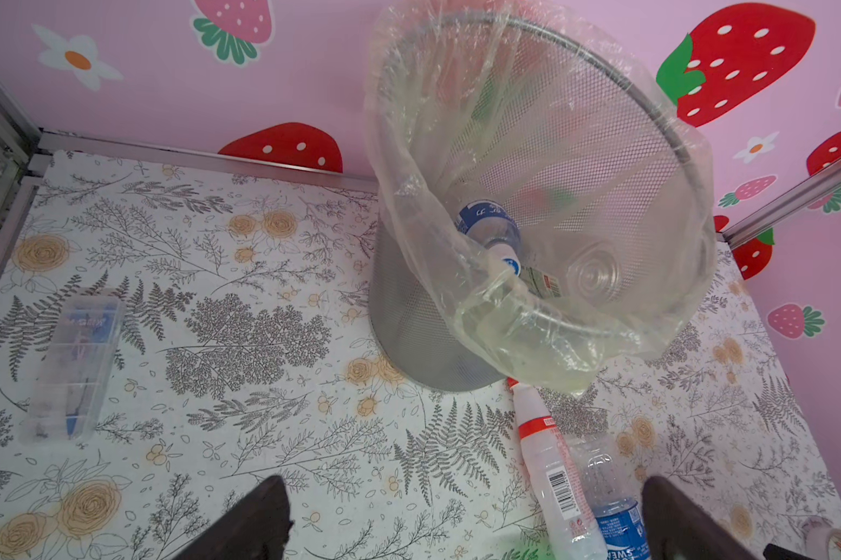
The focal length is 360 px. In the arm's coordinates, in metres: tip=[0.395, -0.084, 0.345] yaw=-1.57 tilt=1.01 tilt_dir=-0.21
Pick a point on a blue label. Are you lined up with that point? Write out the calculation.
Blue label: at (622, 530)
Where the gripper would land if lowered straight down: (361, 506)
Error right in the image ≈ 0.272 m
Error up in the image ≈ -0.023 m
Image right, in the arm's axes = (cos(yaw), sin(yaw)) = (cos(-1.57), sin(-1.57)) = (0.001, -1.000)
Image up, in the arm's axes = (-sin(yaw), cos(yaw)) = (1.000, 0.001)
Move = error right × image right + error up × image up = 0.272 × (0.001, -1.000) + (-0.023) × (1.000, 0.001) = (-0.023, -0.272) m
Target = tip + move = (0.395, -0.084) + (-0.023, -0.272) = (0.372, -0.356) m
Length of the move = √((-0.023)² + (-0.272)²) = 0.273 m
Lined up (within 0.02 m)? 0.273 ≥ 0.02, so no
